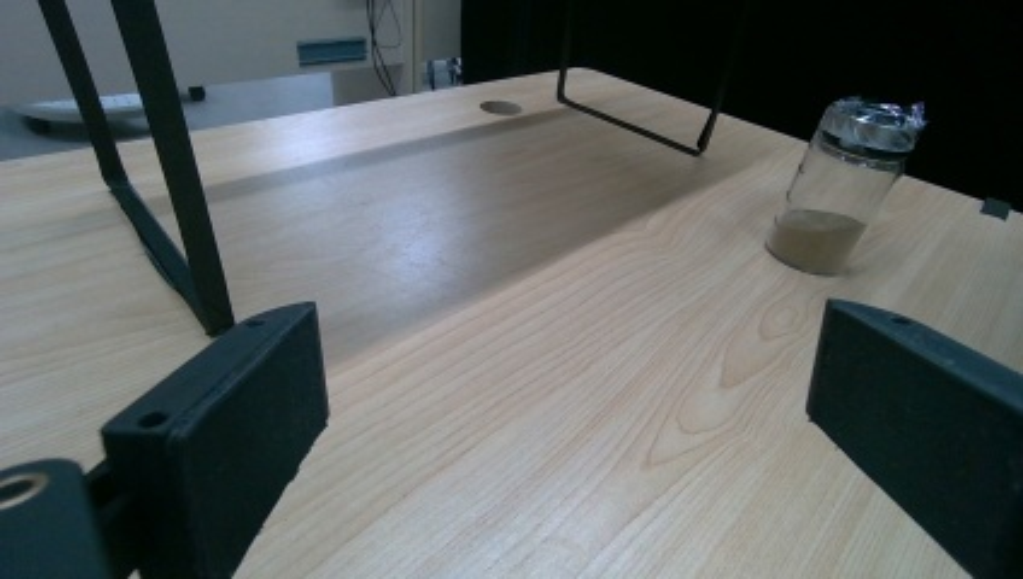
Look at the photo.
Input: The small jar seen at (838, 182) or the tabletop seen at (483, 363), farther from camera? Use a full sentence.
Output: Of the small jar seen at (838, 182) and the tabletop seen at (483, 363), the one with the larger depth is the small jar.
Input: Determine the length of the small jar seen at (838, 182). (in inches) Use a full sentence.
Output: The estimate for the length of the small jar seen at (838, 182) is 5.4 inches.
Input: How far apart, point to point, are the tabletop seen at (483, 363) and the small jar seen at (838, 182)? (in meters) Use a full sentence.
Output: Measured point to point, the tabletop seen at (483, 363) and the small jar seen at (838, 182) are 0.311 meters apart.
